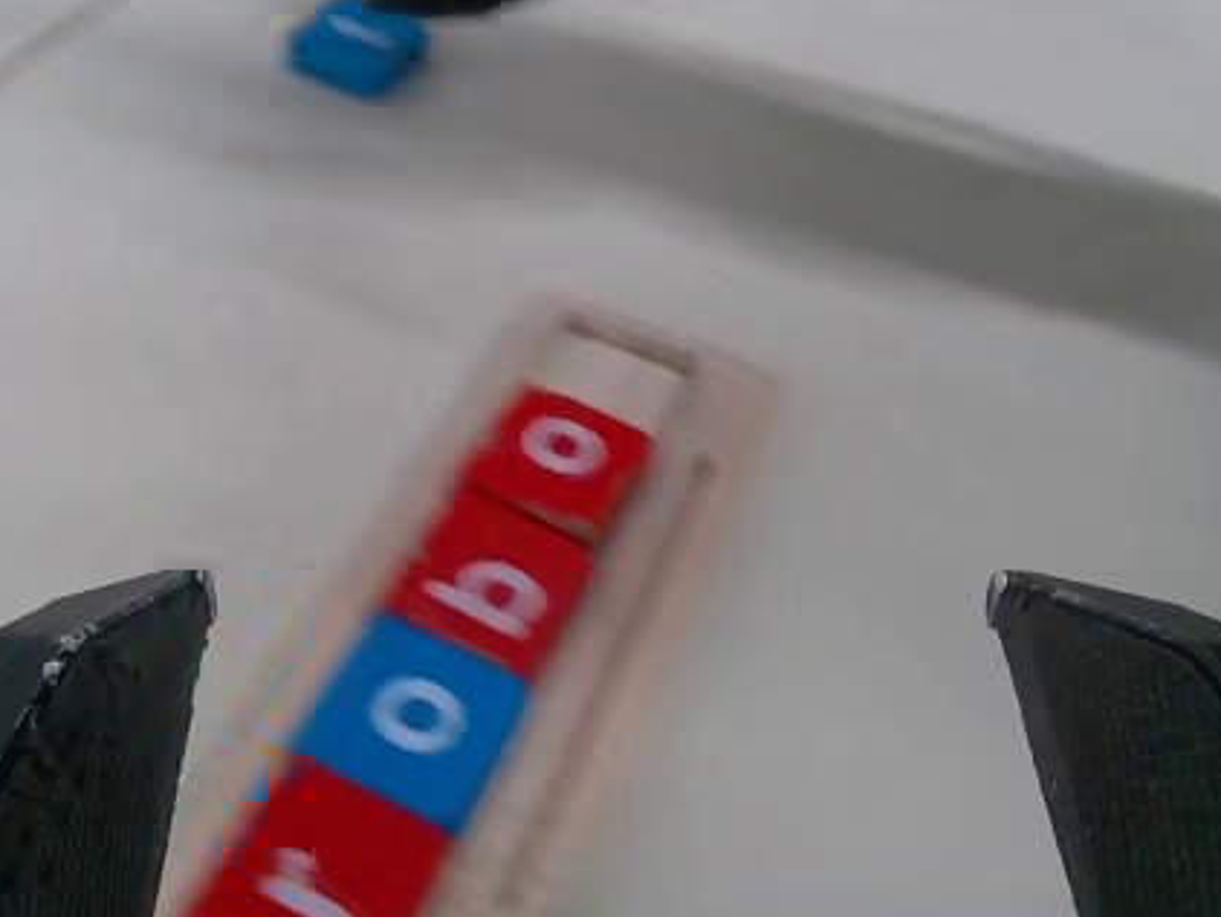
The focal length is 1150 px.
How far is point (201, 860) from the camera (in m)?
0.178
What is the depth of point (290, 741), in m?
0.187
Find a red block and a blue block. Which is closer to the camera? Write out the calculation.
Red block: at (311, 901), depth ≈ 17.1 cm
Blue block: at (420, 713), depth ≈ 19.2 cm
Depths: 17.1 < 19.2
Closer to the camera: red block
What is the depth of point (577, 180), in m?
0.295
